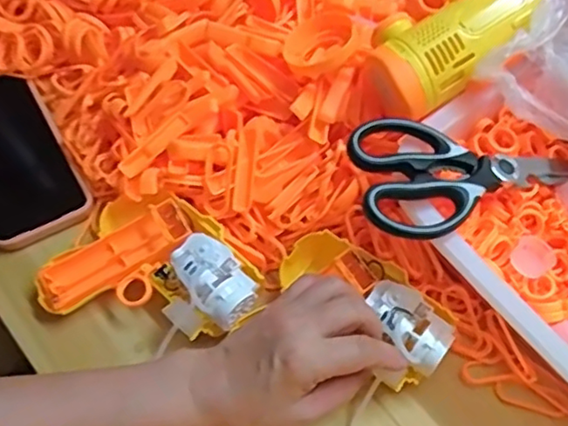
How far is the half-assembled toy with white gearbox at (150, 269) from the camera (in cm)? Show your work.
Edge pixels: (41, 268), (254, 306)
True size ≈ 15.7 cm
Size in the image = √((254 - 41)² + (306 - 268)²) = 216 px
Focal length ≈ 600 px
Distance = focal length · true size / size in the image = 600 · 15.7 / 216 = 43.6 cm
